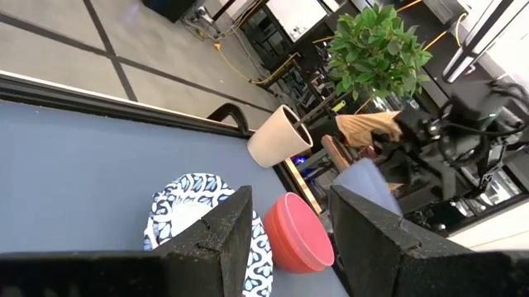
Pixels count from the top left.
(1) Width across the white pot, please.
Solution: 6.2 in
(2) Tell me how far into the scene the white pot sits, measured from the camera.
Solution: 26.3 in
